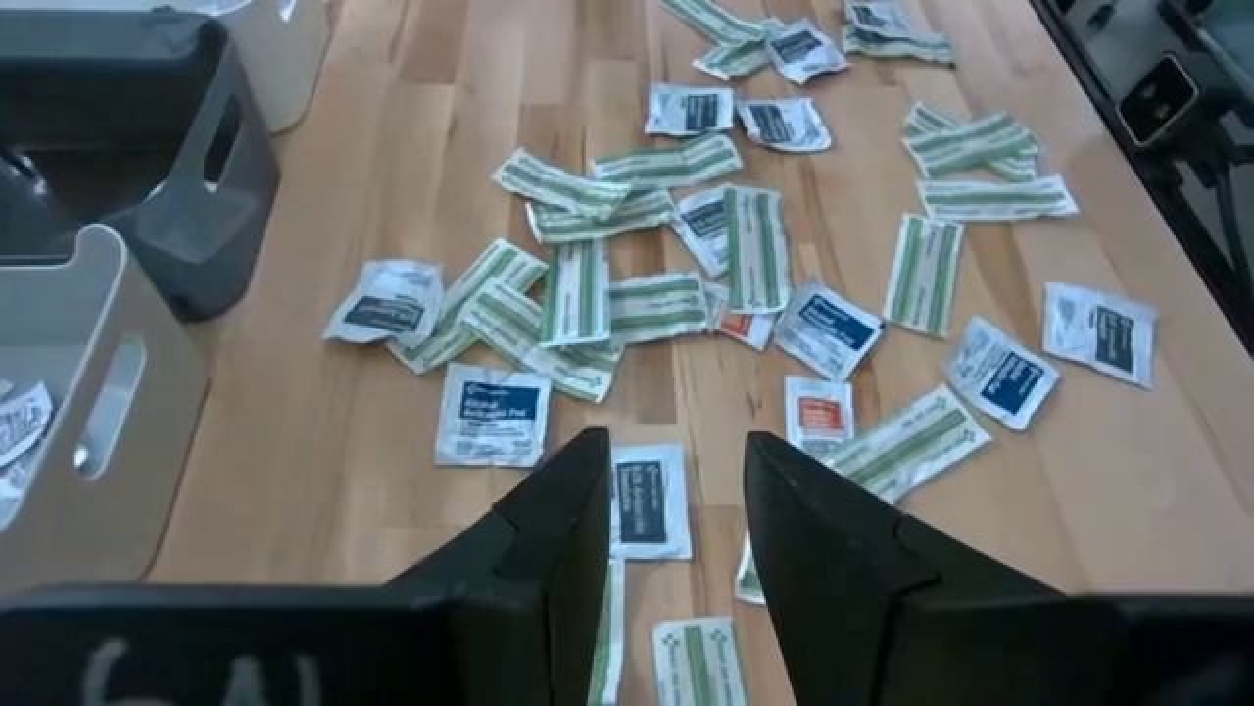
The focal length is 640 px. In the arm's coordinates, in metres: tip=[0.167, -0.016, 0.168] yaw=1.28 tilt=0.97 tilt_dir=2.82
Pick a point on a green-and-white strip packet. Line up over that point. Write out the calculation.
Green-and-white strip packet: pixel (929, 238)
Where the gripper would land: (640, 656)
Gap right in the picture ~ 0.170 m
Gap up in the picture ~ 0.223 m
Picture right, in the arm's axes = (cos(yaw), sin(yaw)) = (cos(1.28), sin(1.28)) = (0.287, 0.958)
Picture up, in the arm's axes = (-sin(yaw), cos(yaw)) = (-0.958, 0.287)
Move = gap right * picture right + gap up * picture up = 0.170 * (0.287, 0.958) + 0.223 * (-0.958, 0.287) = (-0.165, 0.227) m
New position = tip + move = (0.167, -0.016) + (-0.165, 0.227) = (0.002, 0.211) m
Length of the move = sqrt((-0.165)**2 + 0.227**2) = 0.281 m
Lined up before the move (within 0.02 m)? 0.281 >= 0.02, so no
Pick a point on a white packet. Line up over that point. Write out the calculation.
White packet: pixel (494, 404)
Where the gripper would land: (640, 656)
Gap right in the picture ~ -0.069 m
Gap up in the picture ~ 0.108 m
Picture right, in the arm's axes = (cos(yaw), sin(yaw)) = (cos(1.28), sin(1.28)) = (0.287, 0.958)
Picture up, in the arm's axes = (-sin(yaw), cos(yaw)) = (-0.958, 0.287)
Move = gap right * picture right + gap up * picture up = -0.069 * (0.287, 0.958) + 0.108 * (-0.958, 0.287) = (-0.123, -0.035) m
New position = tip + move = (0.167, -0.016) + (-0.123, -0.035) = (0.044, -0.051) m
Length of the move = sqrt((-0.123)**2 + (-0.035)**2) = 0.128 m
Lined up before the move (within 0.02 m)? 0.128 >= 0.02, so no
